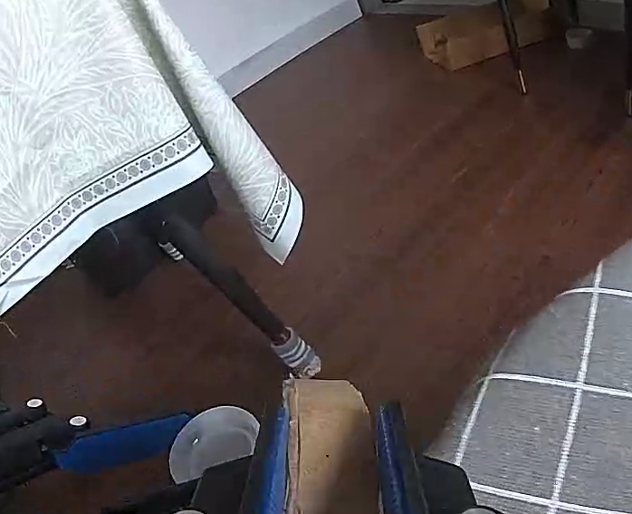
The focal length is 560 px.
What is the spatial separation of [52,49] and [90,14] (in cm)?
4.9

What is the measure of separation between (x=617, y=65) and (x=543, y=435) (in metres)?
1.453

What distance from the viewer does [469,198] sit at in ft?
3.565

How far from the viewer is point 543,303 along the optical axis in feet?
2.720

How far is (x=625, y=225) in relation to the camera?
2.888 ft

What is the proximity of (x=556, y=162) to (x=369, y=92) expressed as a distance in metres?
0.700

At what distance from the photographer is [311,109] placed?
1651 millimetres

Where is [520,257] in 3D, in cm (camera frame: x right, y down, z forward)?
(35.3, 0.0, 91.9)

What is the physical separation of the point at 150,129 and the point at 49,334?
957 mm

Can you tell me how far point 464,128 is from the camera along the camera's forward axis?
50.54 inches

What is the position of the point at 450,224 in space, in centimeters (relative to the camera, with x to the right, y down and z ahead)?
(25.7, -6.3, 104.5)

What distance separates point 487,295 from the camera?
0.887 m

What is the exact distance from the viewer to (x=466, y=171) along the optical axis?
45.32 inches

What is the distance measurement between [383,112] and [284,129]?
1.002ft

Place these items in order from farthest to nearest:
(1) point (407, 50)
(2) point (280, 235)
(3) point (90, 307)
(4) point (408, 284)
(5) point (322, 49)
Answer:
(5) point (322, 49), (1) point (407, 50), (3) point (90, 307), (4) point (408, 284), (2) point (280, 235)

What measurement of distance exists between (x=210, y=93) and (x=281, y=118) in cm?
116.5

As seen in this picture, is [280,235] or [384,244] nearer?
[280,235]

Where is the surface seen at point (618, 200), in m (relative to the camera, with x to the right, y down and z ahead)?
(0.564, -0.108, 0.927)

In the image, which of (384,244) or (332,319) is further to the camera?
(384,244)

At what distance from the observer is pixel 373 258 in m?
1.051

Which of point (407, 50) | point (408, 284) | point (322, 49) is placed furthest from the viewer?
point (322, 49)

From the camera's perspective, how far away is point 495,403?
6.68 inches

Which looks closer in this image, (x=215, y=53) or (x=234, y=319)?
(x=234, y=319)
